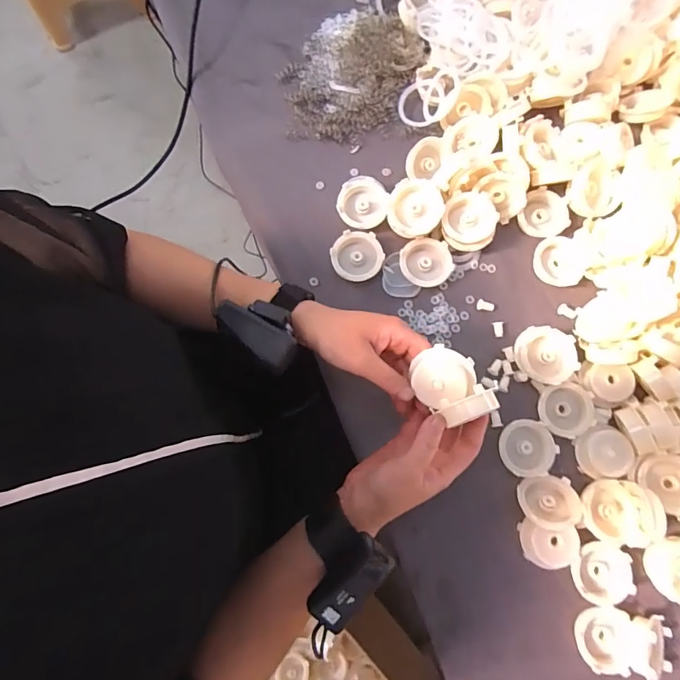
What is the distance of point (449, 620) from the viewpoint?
0.399 m

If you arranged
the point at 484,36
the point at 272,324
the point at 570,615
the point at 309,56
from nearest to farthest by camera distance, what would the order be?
1. the point at 272,324
2. the point at 570,615
3. the point at 484,36
4. the point at 309,56

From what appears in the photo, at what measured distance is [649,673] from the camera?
0.365 metres

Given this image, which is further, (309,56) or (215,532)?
(309,56)

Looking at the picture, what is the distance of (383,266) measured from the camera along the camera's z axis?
458mm

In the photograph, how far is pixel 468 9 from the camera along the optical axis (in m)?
0.472

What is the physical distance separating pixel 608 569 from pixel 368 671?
593 millimetres

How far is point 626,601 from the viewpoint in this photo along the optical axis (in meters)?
0.404

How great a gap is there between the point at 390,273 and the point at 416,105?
0.212 meters

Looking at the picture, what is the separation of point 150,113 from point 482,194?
117.1cm

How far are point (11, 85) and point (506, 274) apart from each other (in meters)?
1.577

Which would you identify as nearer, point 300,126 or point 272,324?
point 272,324

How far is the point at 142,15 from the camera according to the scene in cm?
134.6

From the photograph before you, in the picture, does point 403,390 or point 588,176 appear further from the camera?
point 588,176

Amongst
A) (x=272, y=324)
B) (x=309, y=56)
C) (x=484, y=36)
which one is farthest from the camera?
(x=309, y=56)

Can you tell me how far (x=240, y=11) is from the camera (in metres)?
0.535

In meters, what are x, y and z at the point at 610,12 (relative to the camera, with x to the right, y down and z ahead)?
(0.284, -0.345, 0.454)

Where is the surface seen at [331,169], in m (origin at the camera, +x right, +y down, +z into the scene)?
(-0.009, -0.193, 0.483)

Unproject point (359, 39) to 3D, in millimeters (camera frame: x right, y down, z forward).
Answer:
(23, -346, 493)

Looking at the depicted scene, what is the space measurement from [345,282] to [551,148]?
0.894 ft

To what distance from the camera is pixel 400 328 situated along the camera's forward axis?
35.1 cm

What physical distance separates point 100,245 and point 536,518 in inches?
17.41

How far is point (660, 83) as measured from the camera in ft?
1.617
